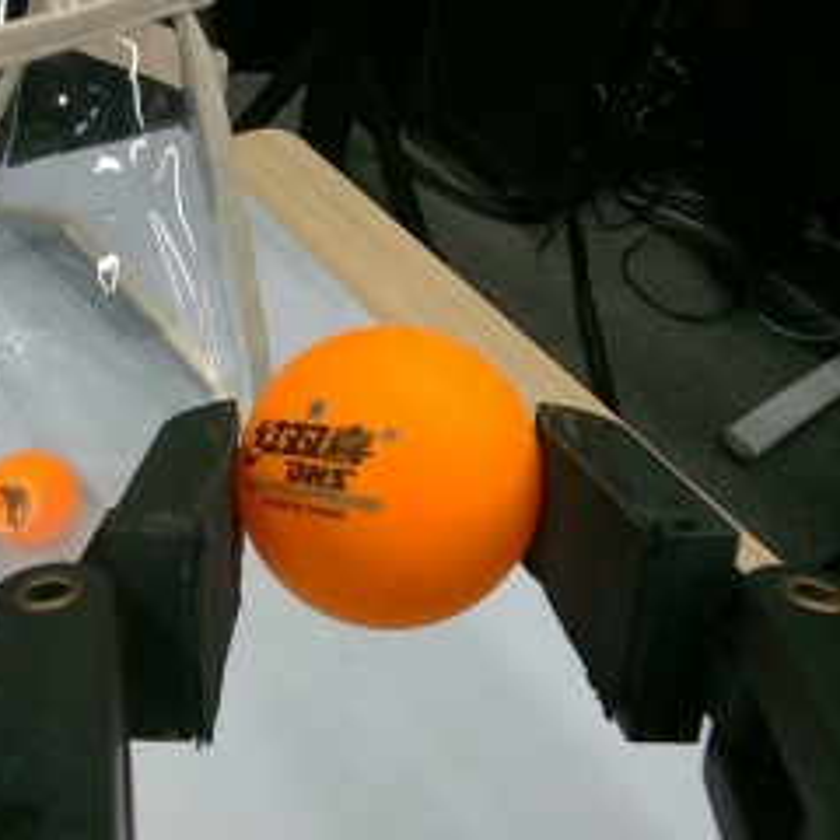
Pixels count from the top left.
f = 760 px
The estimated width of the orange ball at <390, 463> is 0.036 metres.
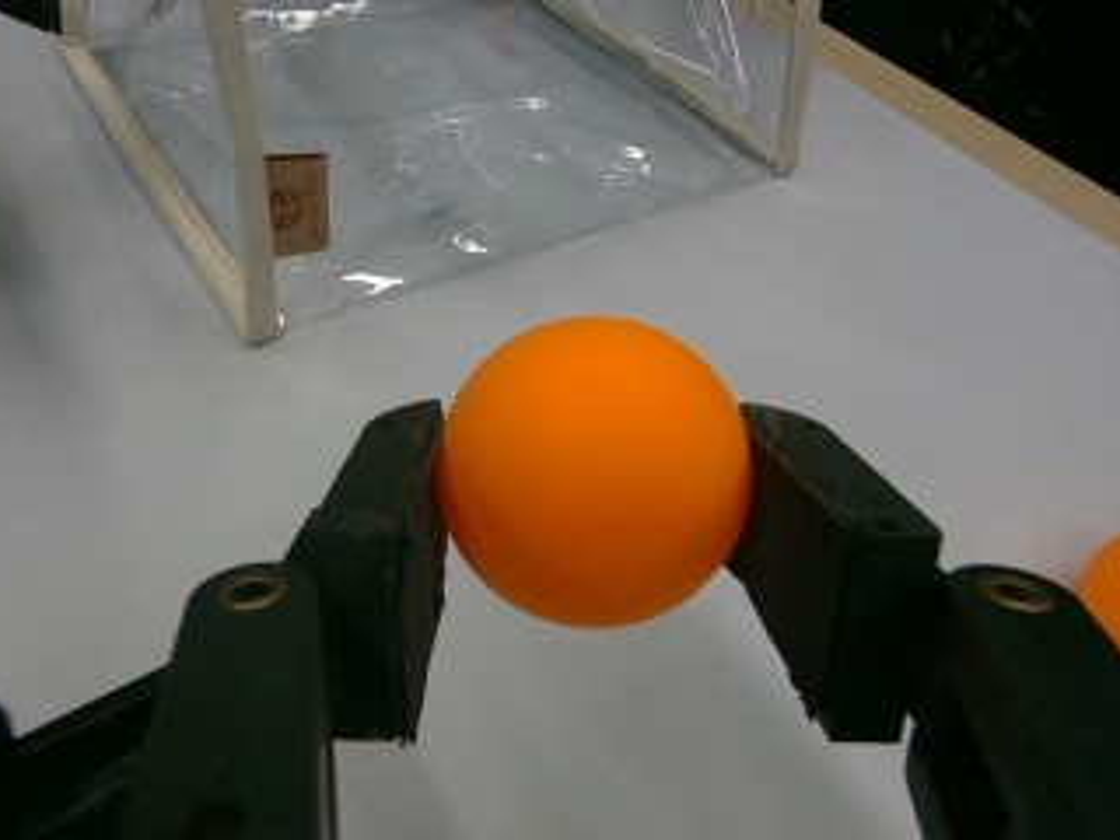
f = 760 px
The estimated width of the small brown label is 0.015 metres.
